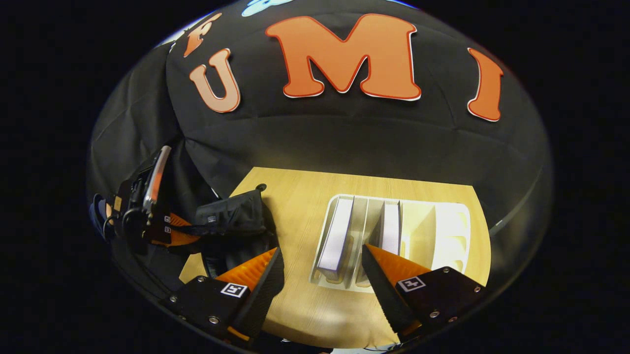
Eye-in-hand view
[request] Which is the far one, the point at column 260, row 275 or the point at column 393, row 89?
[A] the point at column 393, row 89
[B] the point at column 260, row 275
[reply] A
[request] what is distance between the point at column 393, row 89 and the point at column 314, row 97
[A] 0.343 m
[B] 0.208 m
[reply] B
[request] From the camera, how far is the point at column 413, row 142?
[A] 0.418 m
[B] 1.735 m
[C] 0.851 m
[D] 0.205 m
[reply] A
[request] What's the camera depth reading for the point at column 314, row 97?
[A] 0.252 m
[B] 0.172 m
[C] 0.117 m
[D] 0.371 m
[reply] D
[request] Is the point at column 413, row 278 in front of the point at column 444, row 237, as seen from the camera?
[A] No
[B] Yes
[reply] B
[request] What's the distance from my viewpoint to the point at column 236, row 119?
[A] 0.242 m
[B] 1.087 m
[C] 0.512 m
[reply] C
